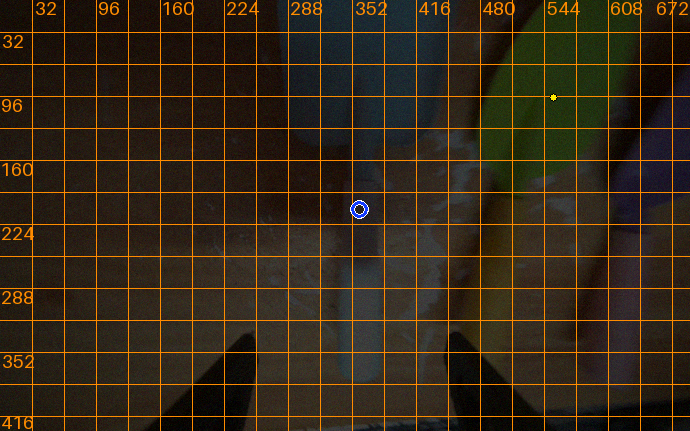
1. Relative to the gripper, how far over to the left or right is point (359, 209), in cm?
Should be 0.6 centimetres to the right.
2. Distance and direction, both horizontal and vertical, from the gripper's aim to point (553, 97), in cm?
That's 10.9 centimetres to the right and 8.0 centimetres up.
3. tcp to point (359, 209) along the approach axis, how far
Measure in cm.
4.5 centimetres.
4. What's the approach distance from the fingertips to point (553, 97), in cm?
It's 7.8 centimetres.
